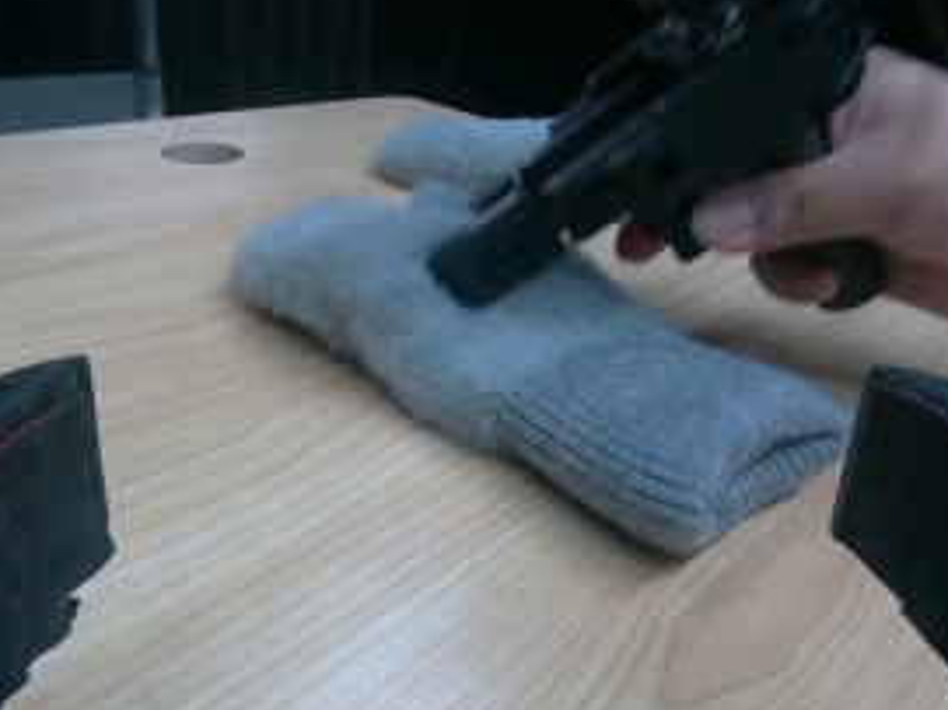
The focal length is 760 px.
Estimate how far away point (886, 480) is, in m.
0.084
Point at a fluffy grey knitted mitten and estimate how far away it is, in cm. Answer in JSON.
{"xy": [554, 379], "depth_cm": 21.0}
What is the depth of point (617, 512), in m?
0.187
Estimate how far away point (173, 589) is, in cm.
16.7
